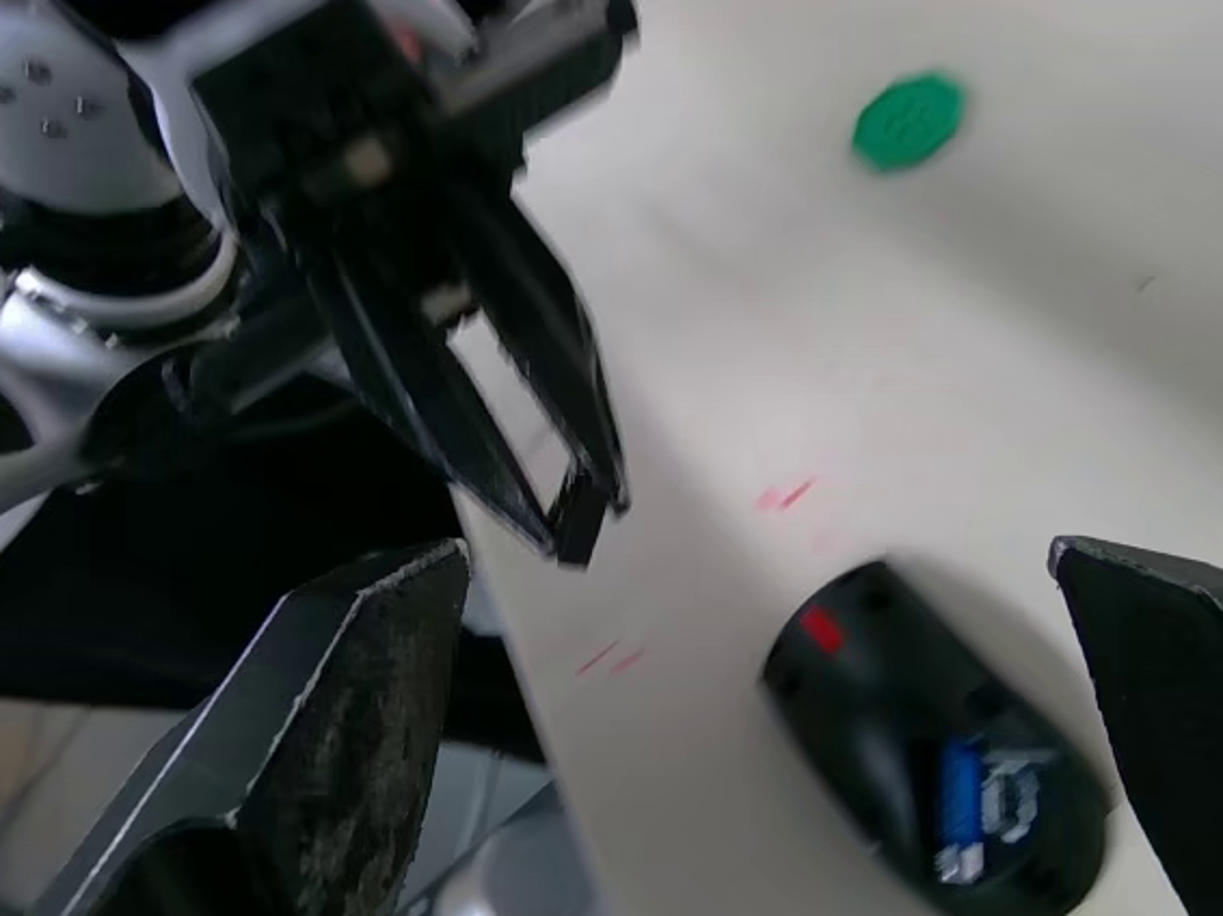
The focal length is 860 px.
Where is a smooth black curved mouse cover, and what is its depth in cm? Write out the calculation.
Pixel: (878, 690)
Edge pixels: (792, 621), (1080, 902)
Apparent span = √((1080 − 792)² + (902 − 621)²) = 402 px
Actual span ≈ 10.1 cm
Depth = focal length × actual span ÷ apparent span = 860 × 10.1 ÷ 402 = 21.6 cm
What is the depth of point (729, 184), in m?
0.39
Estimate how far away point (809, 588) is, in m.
0.28
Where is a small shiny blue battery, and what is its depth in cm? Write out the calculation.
Pixel: (960, 863)
Edge pixels: (960, 742), (960, 884)
Apparent span = 884 − 742 = 142 px
Actual span ≈ 3.4 cm
Depth = focal length × actual span ÷ apparent span = 860 × 3.4 ÷ 142 = 20.6 cm
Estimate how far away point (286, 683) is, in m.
0.06
